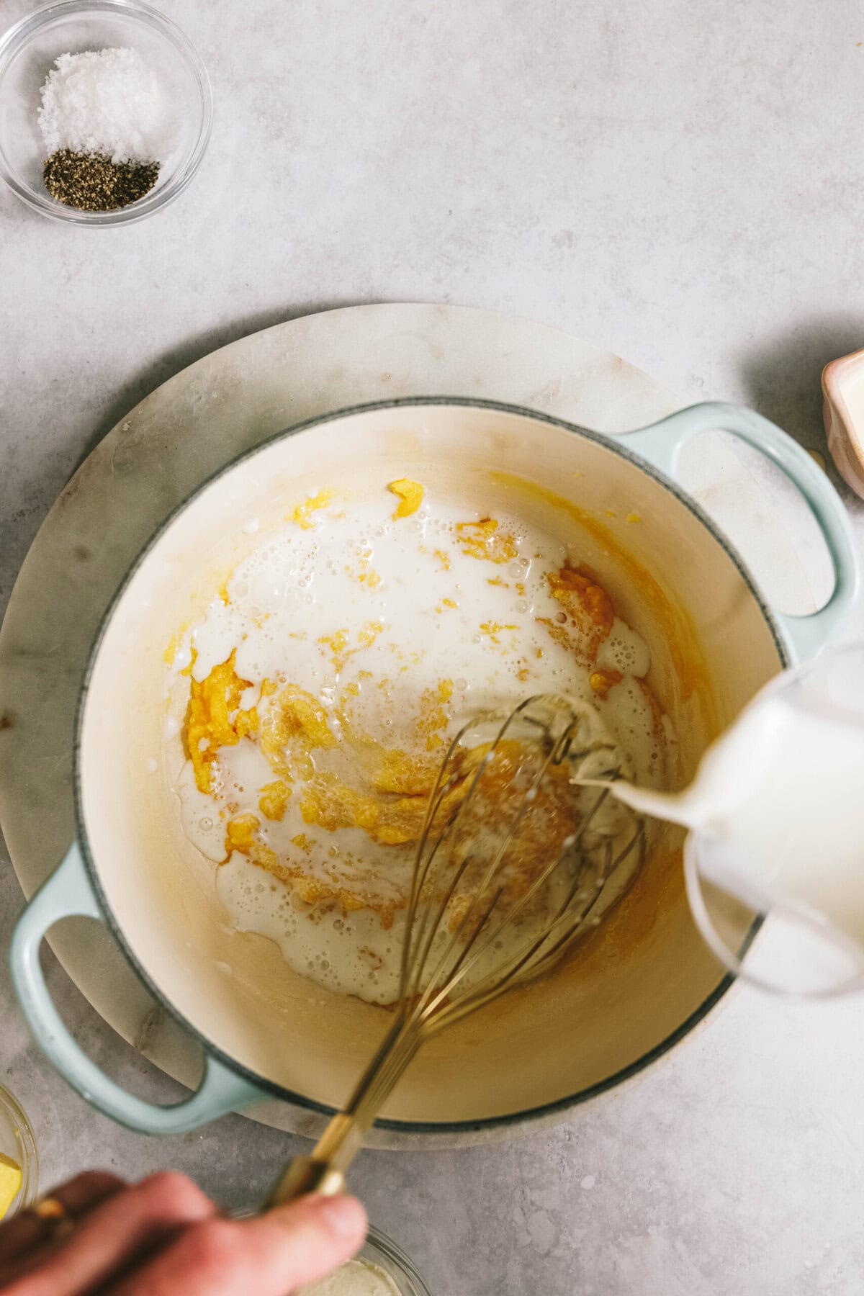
viewer distance to point [147, 477] ... 45.4 centimetres
nearer the camera, the pot rim at [93, 873] or point [473, 196] ... the pot rim at [93, 873]
more distant: the metal whisk or the pot handle at [69, 1053] ... the metal whisk
point [841, 919] z distance from camera ... 36.5 centimetres
